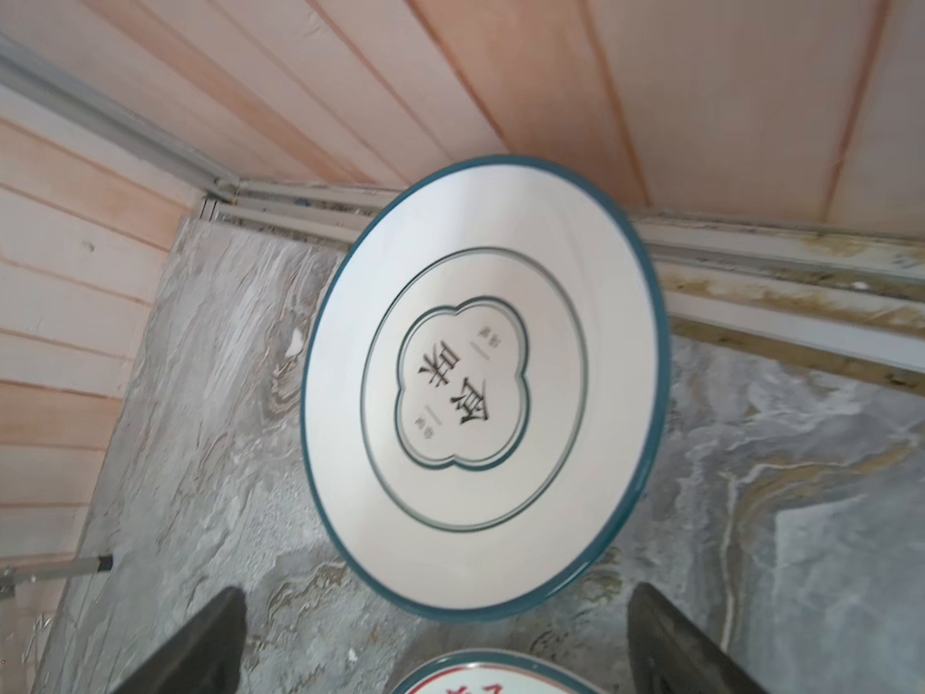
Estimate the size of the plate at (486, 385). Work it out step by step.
Physical span ≈ 19.1 cm
Edge pixels: (473, 617), (497, 157)
Span in the image = √((497 - 473)² + (617 - 157)²) = 461 px
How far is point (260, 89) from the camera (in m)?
0.278
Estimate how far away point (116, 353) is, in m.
0.524
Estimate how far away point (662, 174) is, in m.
0.191
